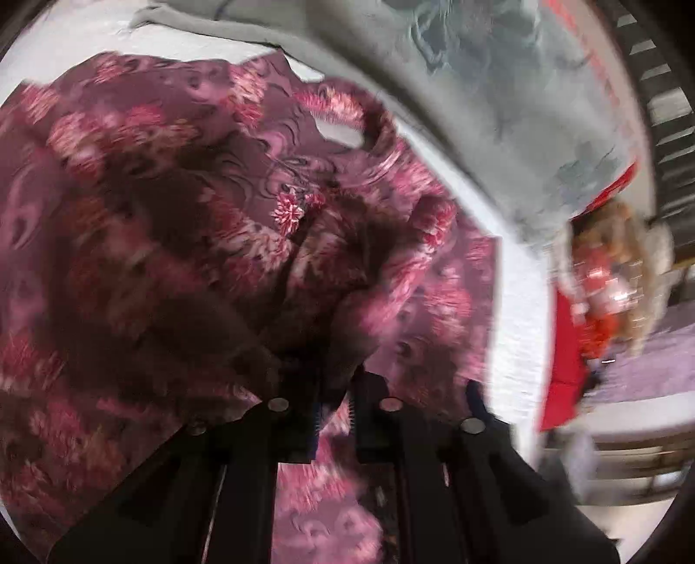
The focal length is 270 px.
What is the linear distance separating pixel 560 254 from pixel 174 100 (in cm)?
84.7

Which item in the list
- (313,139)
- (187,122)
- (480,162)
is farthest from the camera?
(480,162)

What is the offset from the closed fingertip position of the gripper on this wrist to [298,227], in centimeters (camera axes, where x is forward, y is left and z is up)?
(0.6, 2.0, 6.5)

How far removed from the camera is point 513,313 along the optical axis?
311 millimetres

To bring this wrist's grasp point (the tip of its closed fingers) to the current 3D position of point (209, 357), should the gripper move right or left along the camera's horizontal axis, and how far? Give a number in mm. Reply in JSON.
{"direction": "left", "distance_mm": 57}

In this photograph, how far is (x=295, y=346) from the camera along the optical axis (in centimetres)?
12.6

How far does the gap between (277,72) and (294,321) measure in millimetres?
170

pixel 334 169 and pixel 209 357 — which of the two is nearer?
pixel 209 357

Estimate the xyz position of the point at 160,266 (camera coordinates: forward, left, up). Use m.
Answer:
(0.098, 0.077, 0.008)

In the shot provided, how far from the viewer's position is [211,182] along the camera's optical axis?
0.360 ft

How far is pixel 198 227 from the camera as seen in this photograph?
10.8cm

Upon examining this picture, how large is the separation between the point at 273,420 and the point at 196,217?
92mm

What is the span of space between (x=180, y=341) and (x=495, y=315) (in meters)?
0.31

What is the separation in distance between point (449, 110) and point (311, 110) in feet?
0.49

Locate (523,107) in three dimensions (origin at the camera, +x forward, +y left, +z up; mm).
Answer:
(180, -191, 185)

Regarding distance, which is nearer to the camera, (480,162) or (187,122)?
(187,122)

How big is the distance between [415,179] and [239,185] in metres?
0.14

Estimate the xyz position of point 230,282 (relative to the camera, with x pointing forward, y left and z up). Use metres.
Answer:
(0.116, 0.049, 0.002)

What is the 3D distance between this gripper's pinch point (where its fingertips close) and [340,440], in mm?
55

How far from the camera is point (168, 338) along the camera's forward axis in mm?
98

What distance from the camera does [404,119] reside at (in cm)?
23.7

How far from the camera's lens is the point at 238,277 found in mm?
118

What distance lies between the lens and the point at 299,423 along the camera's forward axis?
74 mm

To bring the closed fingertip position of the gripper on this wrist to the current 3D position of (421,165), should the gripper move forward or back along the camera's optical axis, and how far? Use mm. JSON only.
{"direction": "forward", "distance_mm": 77}

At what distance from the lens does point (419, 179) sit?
0.20m

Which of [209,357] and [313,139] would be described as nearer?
[209,357]

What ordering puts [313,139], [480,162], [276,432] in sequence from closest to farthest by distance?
[276,432] → [313,139] → [480,162]
